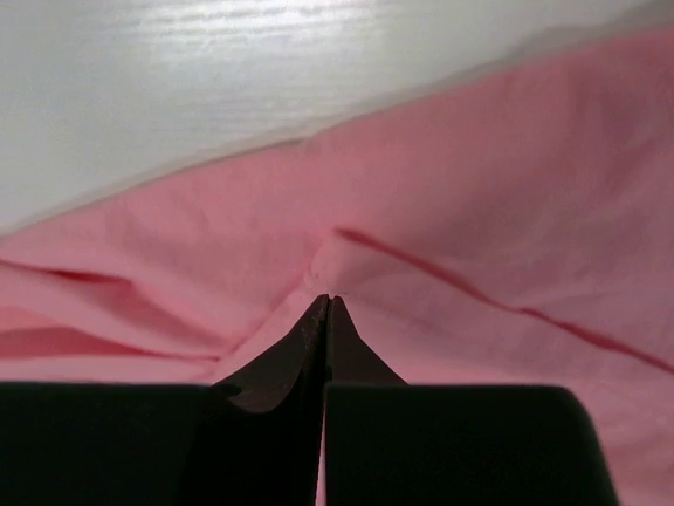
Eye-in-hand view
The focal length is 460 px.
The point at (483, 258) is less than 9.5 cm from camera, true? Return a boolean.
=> False
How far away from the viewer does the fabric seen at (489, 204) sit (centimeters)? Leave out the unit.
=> 14.0
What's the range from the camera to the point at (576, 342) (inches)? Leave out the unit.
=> 6.2
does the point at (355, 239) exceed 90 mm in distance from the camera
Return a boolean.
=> True
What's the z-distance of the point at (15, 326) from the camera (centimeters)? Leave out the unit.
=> 21.7
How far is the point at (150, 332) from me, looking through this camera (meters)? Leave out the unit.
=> 0.189
